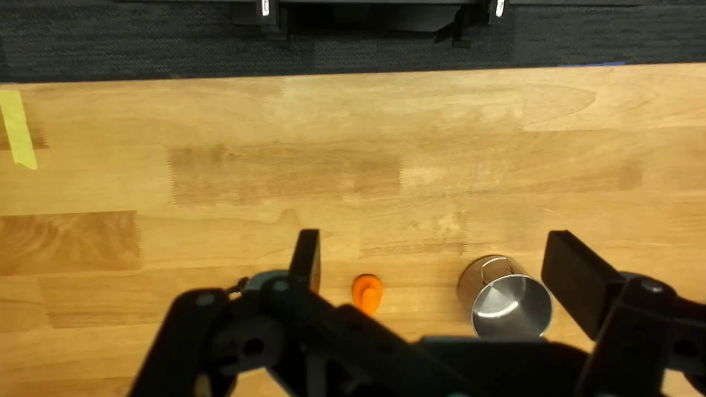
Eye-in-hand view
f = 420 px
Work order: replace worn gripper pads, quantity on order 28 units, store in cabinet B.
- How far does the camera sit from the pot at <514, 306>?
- 21.5 in
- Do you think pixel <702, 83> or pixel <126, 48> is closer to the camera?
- pixel <702, 83>
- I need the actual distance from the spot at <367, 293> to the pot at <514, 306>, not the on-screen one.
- 7.7 in
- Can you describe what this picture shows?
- A black gripper is held over a wooden surface with a metal cup, a small orange object and a strip of yellow tape on it.
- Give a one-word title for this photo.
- Tabletop
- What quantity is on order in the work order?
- The quantity on order is 28 units.
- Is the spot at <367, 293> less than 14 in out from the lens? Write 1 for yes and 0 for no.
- 0
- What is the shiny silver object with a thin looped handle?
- A metal cup
